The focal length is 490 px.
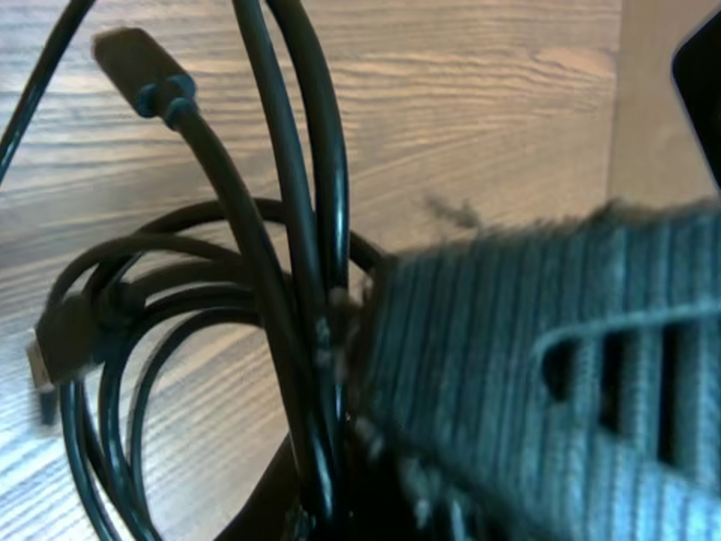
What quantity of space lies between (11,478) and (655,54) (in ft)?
2.726

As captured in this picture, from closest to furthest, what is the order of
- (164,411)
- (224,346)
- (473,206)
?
1. (164,411)
2. (224,346)
3. (473,206)

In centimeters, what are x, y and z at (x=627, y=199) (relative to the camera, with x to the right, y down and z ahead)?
(40.4, -10.8, 76.0)

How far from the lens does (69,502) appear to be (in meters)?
0.254

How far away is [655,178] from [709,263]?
0.797 m

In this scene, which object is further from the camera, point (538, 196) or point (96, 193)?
point (538, 196)

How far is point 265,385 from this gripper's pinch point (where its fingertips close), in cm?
25.7

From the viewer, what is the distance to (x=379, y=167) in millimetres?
385

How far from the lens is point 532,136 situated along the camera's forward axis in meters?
0.559

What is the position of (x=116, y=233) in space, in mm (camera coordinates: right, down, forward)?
(-127, -19, 247)

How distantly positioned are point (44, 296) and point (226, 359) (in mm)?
116

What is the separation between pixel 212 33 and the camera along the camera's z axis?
266mm

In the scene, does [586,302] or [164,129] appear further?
[164,129]

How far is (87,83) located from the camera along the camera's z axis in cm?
22.5

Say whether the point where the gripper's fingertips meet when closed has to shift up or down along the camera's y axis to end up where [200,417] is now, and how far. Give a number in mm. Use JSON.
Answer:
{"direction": "down", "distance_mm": 59}

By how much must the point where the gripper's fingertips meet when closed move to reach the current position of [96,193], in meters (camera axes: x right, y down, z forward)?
(-0.126, -0.073, 0.142)

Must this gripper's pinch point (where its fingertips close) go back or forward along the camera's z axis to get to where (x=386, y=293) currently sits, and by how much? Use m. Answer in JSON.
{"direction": "back", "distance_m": 0.046}

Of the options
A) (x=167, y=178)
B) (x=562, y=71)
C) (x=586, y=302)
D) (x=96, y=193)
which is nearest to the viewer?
(x=586, y=302)

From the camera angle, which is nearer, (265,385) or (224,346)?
(224,346)

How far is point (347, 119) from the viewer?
0.351 meters

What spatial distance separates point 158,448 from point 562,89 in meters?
0.575

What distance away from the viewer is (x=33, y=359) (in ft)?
0.751

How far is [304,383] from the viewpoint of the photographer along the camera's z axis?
7.1 cm

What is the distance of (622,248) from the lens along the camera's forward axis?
1.87 inches

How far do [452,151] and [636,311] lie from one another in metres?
0.426

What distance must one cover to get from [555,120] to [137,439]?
1.821 feet

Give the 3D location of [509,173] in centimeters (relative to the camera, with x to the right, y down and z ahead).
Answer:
(16.1, -10.5, 53.7)
